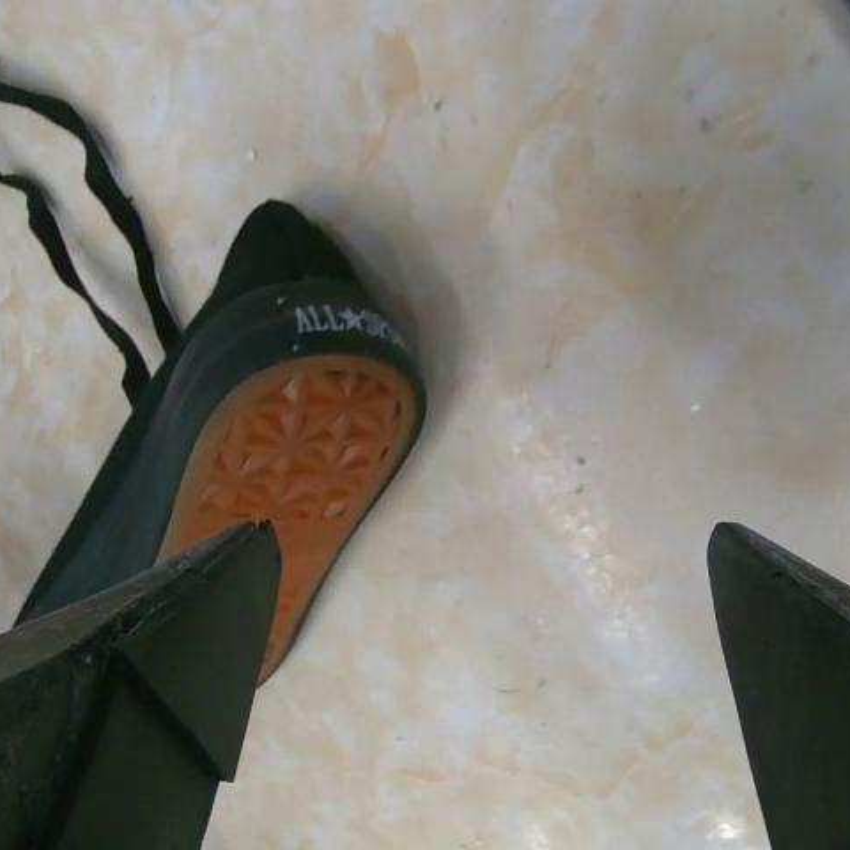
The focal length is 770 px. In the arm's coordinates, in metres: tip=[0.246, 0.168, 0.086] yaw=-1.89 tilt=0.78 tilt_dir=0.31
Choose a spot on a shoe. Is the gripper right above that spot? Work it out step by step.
Shoe: pixel (270, 434)
Spot straight below the gripper: (624, 445)
Error right in the picture ≈ -0.077 m
Error up in the picture ≈ 0.005 m
Picture right, in the arm's axes = (cos(yaw), sin(yaw)) = (cos(-1.89), sin(-1.89)) = (-0.314, -0.949)
Picture up, in the arm's axes = (-sin(yaw), cos(yaw)) = (0.949, -0.314)
Move = error right · picture right + error up · picture up = -0.077 · (-0.314, -0.949) + 0.005 · (0.949, -0.314) = (0.029, 0.072) m
Target = tip + move = (0.246, 0.168) + (0.029, 0.072) = (0.275, 0.240) m
Length of the move = √(0.029² + 0.072²) = 0.078 m
Lined up (within 0.02 m)? 0.078 ≥ 0.02, so no
